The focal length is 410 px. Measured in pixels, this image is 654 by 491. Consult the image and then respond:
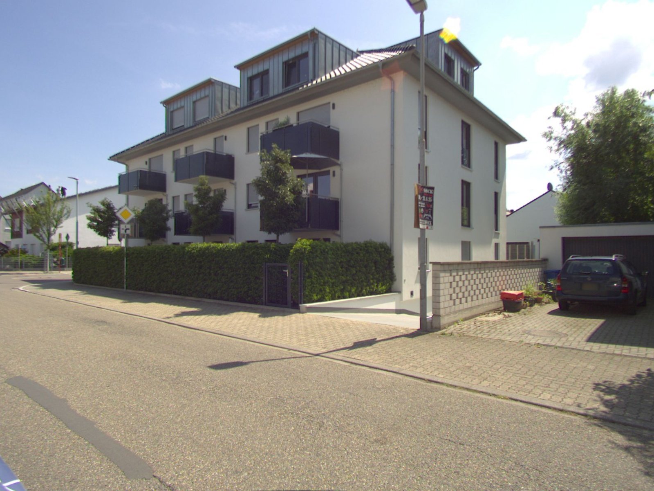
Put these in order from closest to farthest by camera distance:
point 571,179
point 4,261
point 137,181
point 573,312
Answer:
1. point 573,312
2. point 571,179
3. point 137,181
4. point 4,261

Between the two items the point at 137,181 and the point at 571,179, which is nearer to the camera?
the point at 571,179

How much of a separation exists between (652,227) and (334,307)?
11.2 m

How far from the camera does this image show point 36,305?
11559mm

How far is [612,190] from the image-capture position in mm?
17564

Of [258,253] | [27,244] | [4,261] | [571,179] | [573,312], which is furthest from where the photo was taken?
[27,244]

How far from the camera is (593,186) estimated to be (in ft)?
58.9

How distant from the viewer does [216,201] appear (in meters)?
15.5

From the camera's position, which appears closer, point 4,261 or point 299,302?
point 299,302

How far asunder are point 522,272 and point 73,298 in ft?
50.3

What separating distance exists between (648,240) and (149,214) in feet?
62.9

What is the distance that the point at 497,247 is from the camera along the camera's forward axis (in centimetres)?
2350

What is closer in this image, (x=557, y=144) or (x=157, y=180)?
(x=557, y=144)

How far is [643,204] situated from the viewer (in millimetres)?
19382

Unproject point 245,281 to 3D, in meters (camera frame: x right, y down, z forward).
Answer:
(-2.49, 1.07, 12.35)

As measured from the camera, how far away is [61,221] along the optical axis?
32.5 metres

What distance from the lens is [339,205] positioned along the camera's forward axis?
16453 millimetres

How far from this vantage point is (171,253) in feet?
48.6

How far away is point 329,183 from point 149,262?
25.8 ft

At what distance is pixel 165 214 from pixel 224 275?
6.96 m

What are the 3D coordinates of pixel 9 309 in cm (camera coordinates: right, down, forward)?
(-853, 168, 1046)

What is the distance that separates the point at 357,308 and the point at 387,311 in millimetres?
1136

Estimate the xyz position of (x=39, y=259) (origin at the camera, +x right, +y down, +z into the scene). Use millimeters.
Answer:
(-26231, 1214, 35664)
